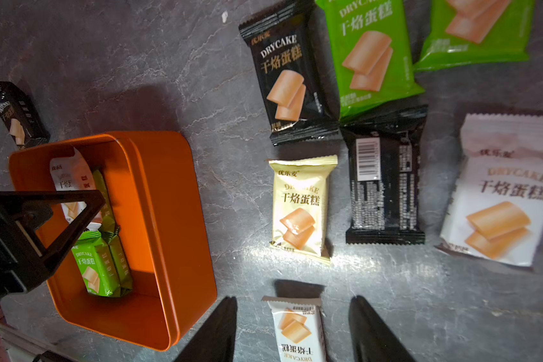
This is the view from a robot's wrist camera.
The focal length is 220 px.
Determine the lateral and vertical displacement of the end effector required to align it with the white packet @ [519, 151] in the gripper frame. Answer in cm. Right by 12.7 cm, up by 5.1 cm
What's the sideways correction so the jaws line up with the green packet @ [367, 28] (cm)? Right by 4.6 cm
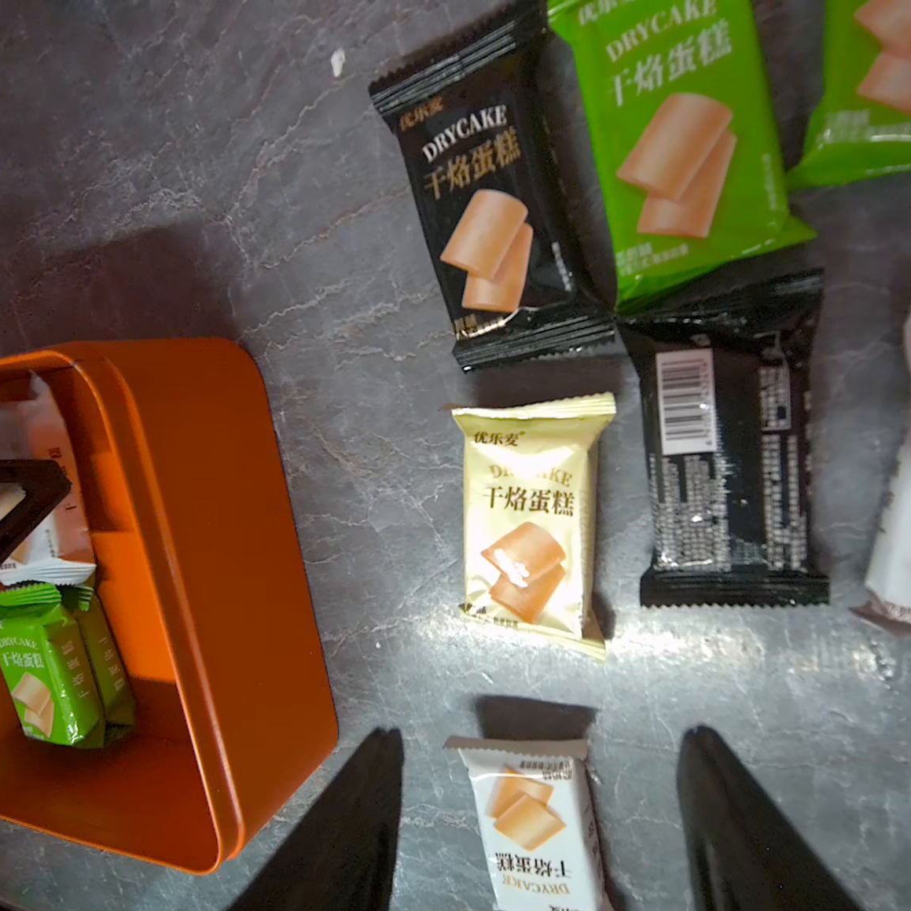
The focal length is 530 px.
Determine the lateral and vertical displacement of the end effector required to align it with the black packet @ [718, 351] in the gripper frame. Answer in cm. Right by 4.9 cm, up by 4.9 cm
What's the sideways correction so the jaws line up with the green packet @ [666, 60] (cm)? Right by 3.2 cm
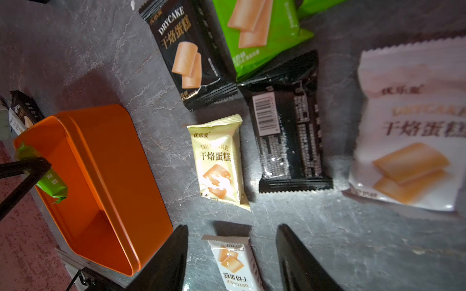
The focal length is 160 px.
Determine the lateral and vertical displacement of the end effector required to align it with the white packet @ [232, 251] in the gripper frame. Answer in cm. Right by 0.1 cm, down by 8.3 cm
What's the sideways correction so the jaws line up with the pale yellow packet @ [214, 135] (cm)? Left by 1.4 cm
